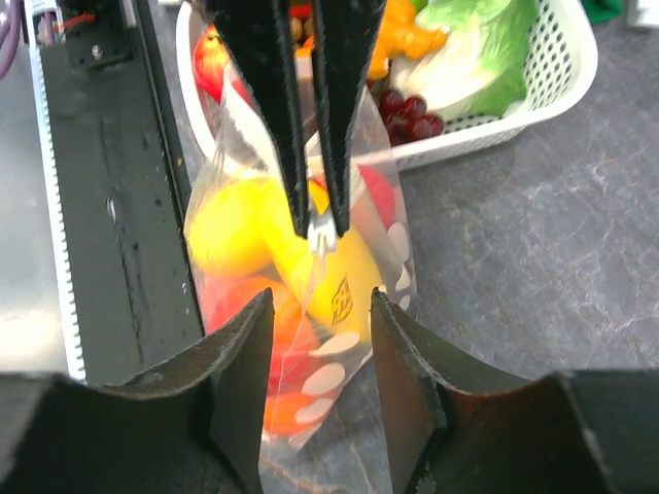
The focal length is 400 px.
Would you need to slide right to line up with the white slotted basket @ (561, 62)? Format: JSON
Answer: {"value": true}
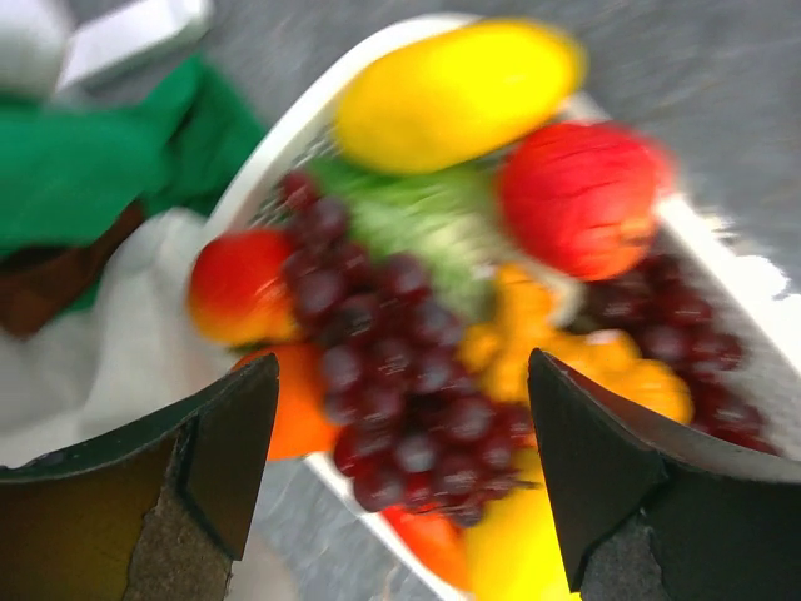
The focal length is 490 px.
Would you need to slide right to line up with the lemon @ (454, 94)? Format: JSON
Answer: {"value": true}
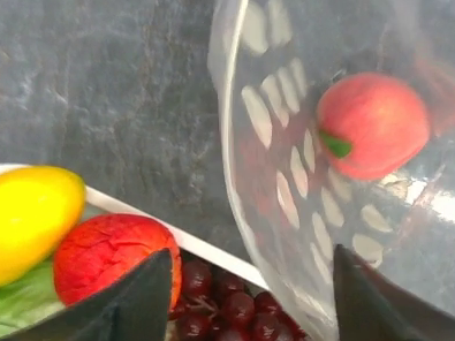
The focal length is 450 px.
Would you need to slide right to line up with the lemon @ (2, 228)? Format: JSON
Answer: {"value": false}
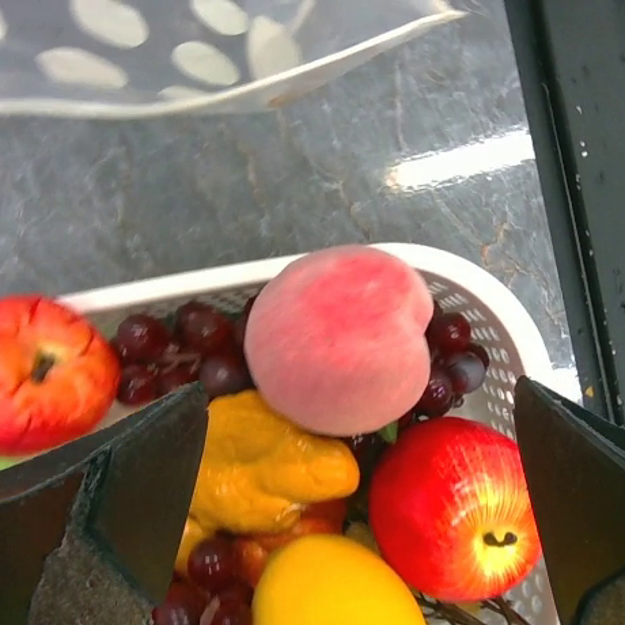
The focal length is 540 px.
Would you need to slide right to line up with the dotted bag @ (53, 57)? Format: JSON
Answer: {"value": false}
